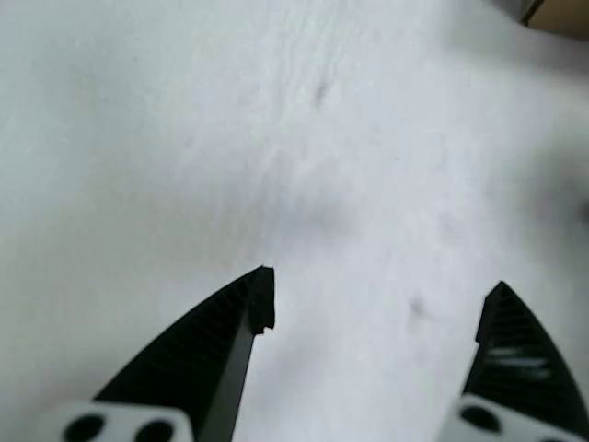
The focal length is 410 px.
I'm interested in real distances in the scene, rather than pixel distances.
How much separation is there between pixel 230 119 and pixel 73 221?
8.9 centimetres

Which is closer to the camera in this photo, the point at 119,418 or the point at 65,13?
the point at 119,418

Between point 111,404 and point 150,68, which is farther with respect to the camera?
point 150,68

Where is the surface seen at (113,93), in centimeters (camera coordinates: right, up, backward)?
(-9.0, 6.2, -20.7)

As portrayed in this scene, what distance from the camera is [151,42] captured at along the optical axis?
21.0cm

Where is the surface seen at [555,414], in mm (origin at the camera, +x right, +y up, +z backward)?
(48, -36, -77)

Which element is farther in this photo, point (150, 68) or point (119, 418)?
point (150, 68)

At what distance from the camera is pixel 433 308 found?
0.179 metres

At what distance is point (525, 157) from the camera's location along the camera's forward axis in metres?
0.188

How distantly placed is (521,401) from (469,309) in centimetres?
10.4

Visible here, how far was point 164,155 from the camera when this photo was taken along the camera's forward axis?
199 mm

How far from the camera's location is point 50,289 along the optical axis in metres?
0.193

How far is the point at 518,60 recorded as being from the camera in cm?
19.6

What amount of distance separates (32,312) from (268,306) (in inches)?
5.16

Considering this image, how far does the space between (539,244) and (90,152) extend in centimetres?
21.1

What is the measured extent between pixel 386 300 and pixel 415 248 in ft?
0.087

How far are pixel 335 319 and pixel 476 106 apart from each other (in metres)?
0.117

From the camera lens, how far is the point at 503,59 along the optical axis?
0.645 ft

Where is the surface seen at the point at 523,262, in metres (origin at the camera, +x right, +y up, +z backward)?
(0.098, -0.019, -0.180)

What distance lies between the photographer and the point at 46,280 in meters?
0.193

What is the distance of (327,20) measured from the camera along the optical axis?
0.206 metres
